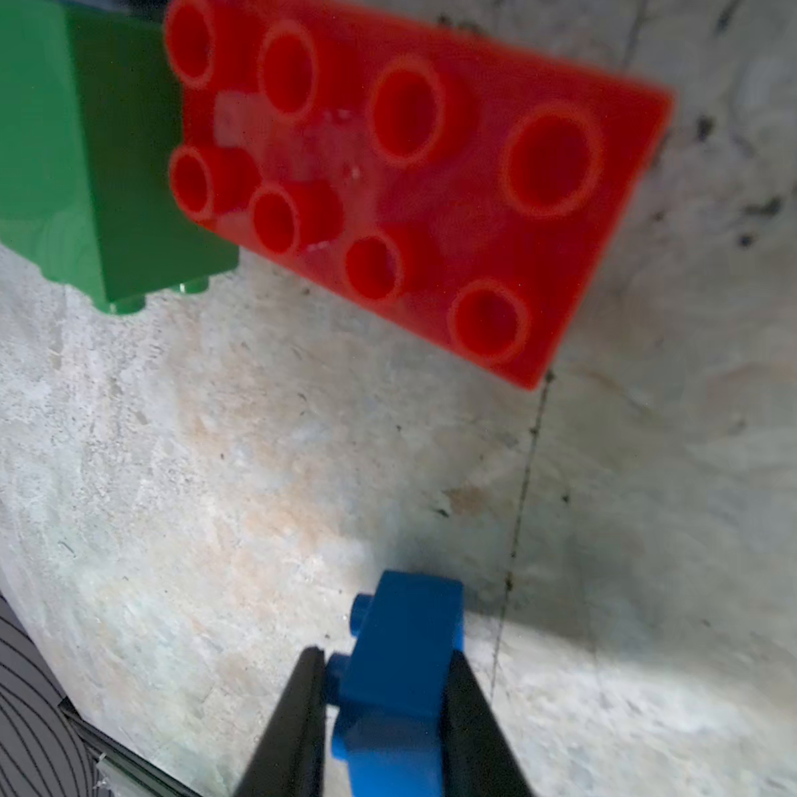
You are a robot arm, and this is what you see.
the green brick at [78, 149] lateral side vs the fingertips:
Left.
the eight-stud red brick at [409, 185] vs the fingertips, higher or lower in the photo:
Higher.
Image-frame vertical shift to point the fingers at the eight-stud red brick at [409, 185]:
Up.
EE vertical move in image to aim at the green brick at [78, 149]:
Up.
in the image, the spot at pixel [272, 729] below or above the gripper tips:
Below.
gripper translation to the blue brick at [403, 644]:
Right by 0 cm, up by 1 cm and back by 0 cm.
